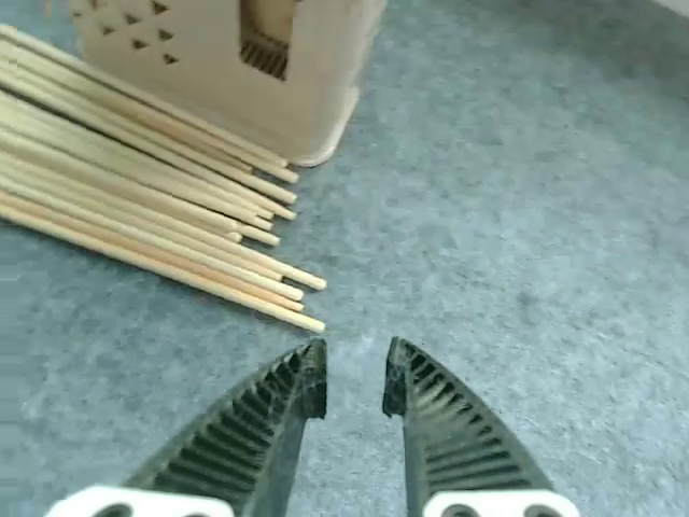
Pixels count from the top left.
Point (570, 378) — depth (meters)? 0.26 meters
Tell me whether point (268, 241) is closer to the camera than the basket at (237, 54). no
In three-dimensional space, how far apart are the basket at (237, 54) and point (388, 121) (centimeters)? 10 centimeters
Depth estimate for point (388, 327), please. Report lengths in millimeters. 243 millimeters
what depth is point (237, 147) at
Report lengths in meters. 0.25 meters
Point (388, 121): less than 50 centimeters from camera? yes
